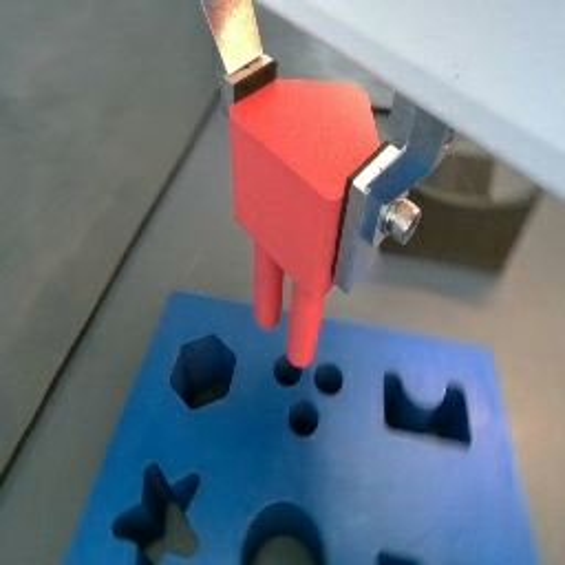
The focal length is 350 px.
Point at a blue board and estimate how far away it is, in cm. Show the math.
Position in the image: (393, 449)
Endpoints: (118, 429), (506, 429)
Size in the image = 506 - 118 = 388 px
True size ≈ 23.0 cm
Distance = focal length · true size / size in the image = 350 · 23.0 / 388 = 20.7 cm
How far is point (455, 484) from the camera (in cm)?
18.6
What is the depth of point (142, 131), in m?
0.396
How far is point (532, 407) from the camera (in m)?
0.264
